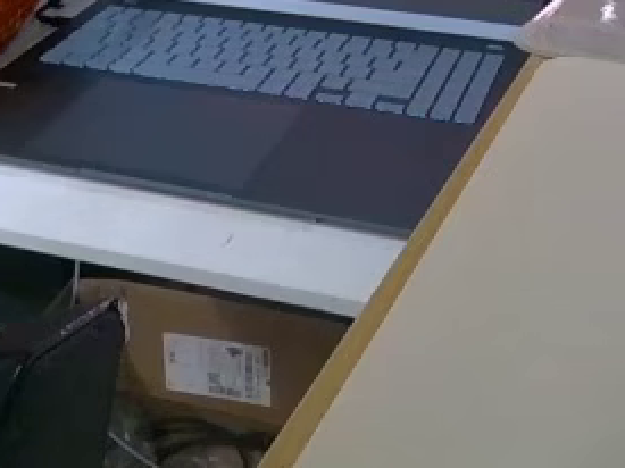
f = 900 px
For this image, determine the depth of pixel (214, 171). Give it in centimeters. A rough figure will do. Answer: ~47 centimeters
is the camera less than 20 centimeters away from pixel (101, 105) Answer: no
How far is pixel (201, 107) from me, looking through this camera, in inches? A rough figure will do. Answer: ~21 inches
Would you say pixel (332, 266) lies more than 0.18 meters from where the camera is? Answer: yes
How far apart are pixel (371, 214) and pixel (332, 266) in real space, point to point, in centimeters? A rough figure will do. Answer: ~4 centimeters
